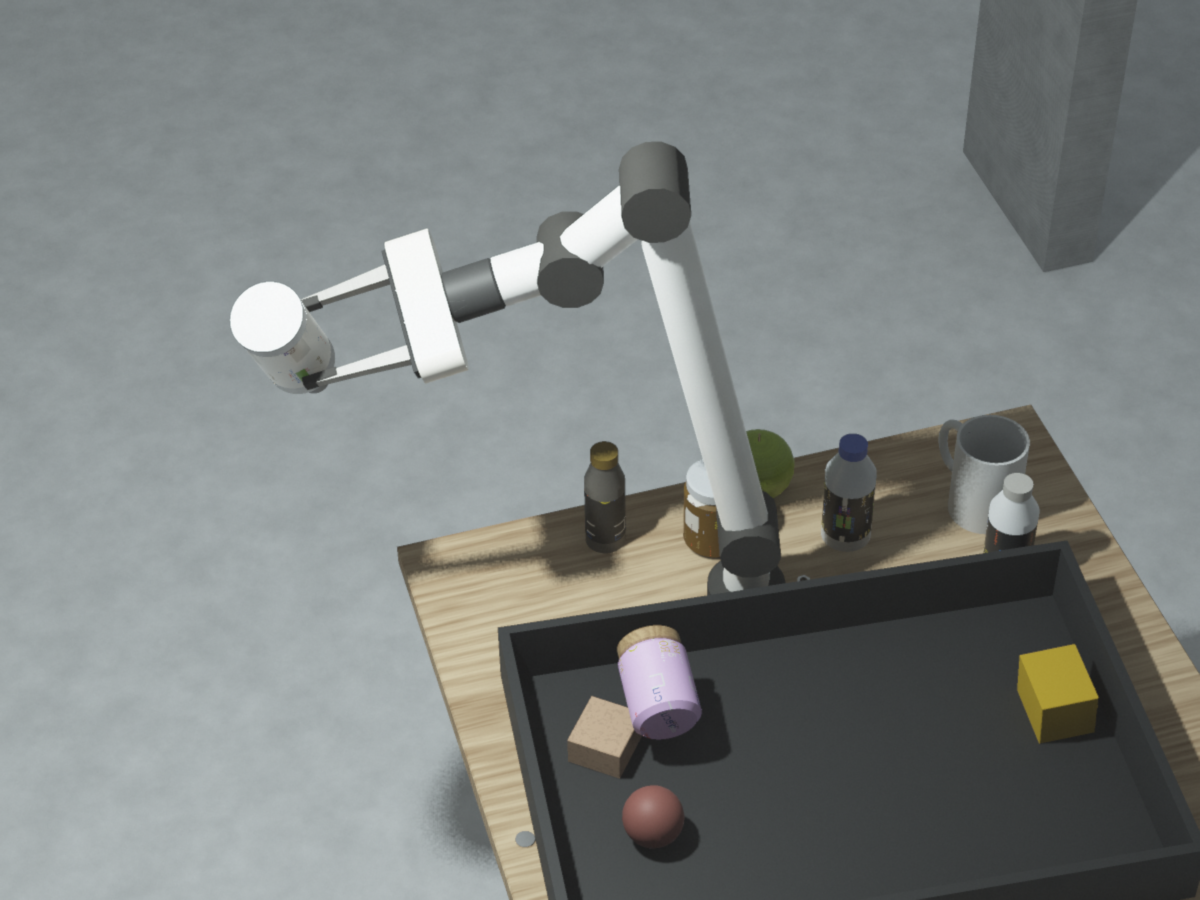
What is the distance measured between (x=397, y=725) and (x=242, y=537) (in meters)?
0.442

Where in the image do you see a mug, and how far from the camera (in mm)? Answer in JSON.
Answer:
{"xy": [981, 465], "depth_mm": 2541}

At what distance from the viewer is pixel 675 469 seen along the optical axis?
3691 millimetres

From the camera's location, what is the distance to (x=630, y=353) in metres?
3.880

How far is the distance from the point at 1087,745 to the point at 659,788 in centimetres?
44.2

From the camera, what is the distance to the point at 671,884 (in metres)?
2.287

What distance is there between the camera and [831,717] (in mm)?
2428

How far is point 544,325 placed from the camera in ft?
12.898

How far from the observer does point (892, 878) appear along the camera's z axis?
228.8 cm

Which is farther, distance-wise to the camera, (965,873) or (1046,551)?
(1046,551)

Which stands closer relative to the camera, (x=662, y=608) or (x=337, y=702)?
(x=662, y=608)

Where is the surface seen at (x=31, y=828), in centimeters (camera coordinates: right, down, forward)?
(-76.2, 50.7, 322.3)

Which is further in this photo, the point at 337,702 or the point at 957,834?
the point at 337,702

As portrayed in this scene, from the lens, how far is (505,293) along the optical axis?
2245 mm

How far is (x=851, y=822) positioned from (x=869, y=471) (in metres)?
0.393

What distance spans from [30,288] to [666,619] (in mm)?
1917

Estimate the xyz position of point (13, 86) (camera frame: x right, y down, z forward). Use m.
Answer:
(-1.077, -0.668, 4.420)

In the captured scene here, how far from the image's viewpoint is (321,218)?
413.5 cm
